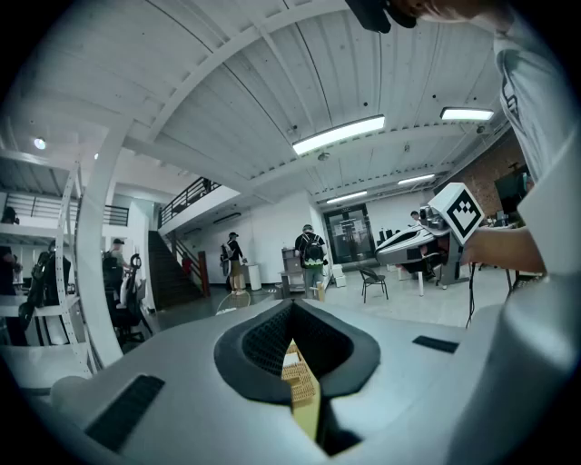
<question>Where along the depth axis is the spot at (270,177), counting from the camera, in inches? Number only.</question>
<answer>103.0</answer>
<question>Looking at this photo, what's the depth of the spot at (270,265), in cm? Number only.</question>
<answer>381.4</answer>
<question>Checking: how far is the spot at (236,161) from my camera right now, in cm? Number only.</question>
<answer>216.4</answer>
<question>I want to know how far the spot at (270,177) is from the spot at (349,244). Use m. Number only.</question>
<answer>4.205</answer>
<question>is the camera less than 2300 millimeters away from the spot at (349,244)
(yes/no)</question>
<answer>No.</answer>
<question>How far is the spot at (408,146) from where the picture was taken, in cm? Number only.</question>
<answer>208.7</answer>
